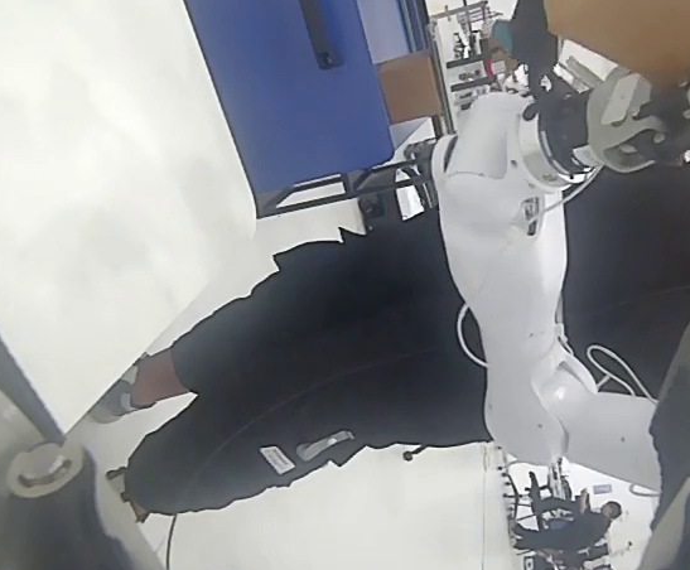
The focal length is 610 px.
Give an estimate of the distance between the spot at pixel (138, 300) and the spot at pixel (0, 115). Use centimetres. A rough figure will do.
~16 centimetres
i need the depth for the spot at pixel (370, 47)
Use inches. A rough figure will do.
~31 inches
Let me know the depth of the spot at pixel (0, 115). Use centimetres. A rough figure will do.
~40 centimetres
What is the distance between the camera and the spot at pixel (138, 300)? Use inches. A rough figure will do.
~19 inches
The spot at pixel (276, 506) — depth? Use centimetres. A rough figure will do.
~213 centimetres
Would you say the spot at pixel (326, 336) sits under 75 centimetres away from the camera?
No
